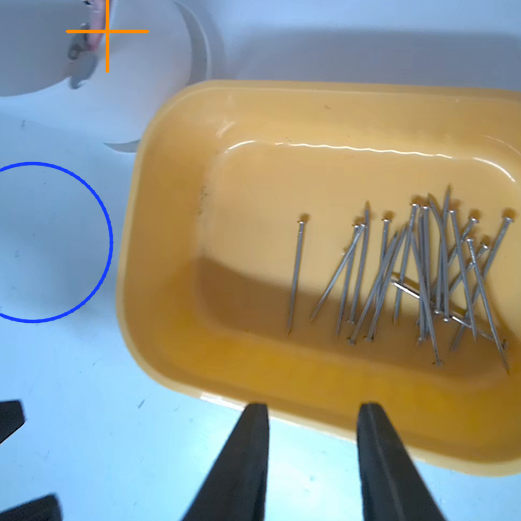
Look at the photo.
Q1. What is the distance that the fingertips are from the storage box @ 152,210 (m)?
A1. 0.168 m.

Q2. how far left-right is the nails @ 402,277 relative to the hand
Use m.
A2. 0.057 m right.

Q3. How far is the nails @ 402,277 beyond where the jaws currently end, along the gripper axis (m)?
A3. 0.127 m.

